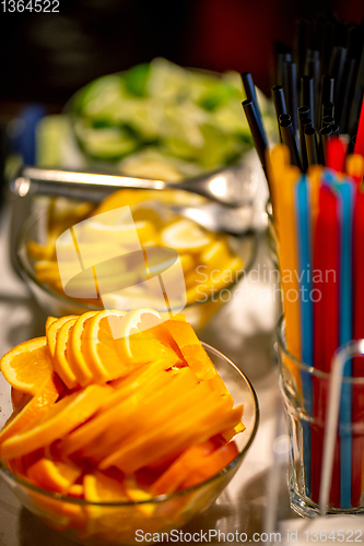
Measure the red straw at <325, 329> for me, longest side.
(A) 38.1 centimetres
(B) 15.8 centimetres
(C) 24.5 centimetres
B
Guess how far the orange wedge at <113, 412> is from the lens.
(A) 67.0 centimetres
(B) 42.7 centimetres
(C) 27.2 centimetres
B
Which would be longer on a tape measure, the drinking straw at <344, 329> or the orange wedge at <113, 412>?
(A) the drinking straw
(B) the orange wedge
A
Check the length of the clear glass bowl at <80, 307>.
(A) 4.1 centimetres
(B) 16.2 centimetres
(C) 8.1 centimetres
(D) 32.1 centimetres
B
Between the orange wedge at <113, 412> and the drinking straw at <344, 329>, what's the distance?
(A) 23.7 centimetres
(B) 12.8 centimetres
(C) 6.9 centimetres
(D) 43.9 centimetres
B
